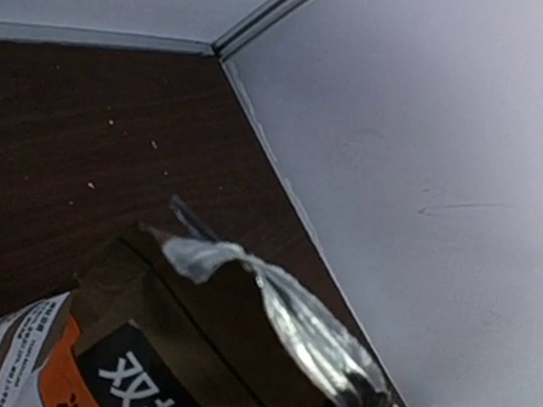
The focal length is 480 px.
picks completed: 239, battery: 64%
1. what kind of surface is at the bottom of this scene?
it's a dark brown surface with a wood-grain look.
2. How far is the bag at 270,302 from where the picture was taken? Answer in centimeters. Leave out the unit.
8.8
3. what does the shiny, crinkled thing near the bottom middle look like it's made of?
it looks like thin, clear or silvery plastic or foil.
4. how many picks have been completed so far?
239 picks have been completed.
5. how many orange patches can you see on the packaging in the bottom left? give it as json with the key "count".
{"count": 1}
